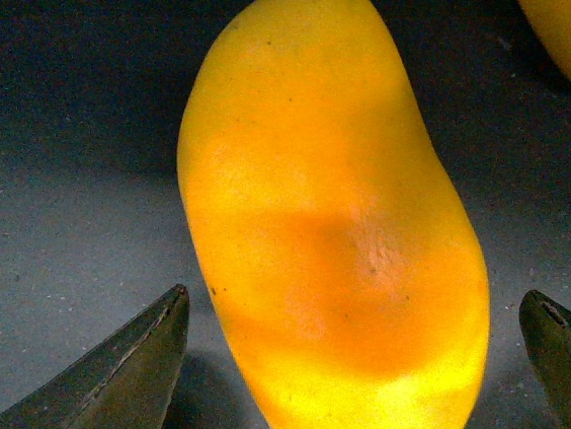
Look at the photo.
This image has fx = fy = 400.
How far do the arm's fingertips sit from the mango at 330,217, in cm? 3.4
